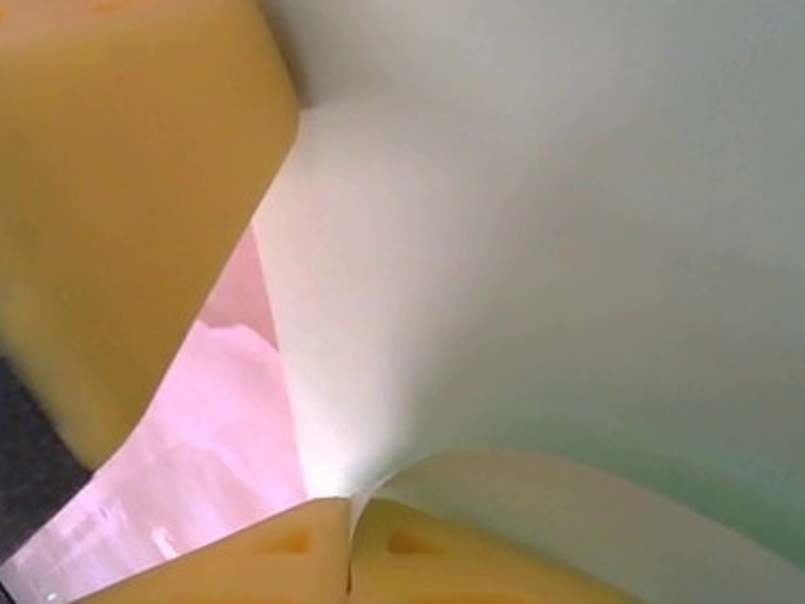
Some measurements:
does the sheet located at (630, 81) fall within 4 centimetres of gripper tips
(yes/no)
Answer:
No
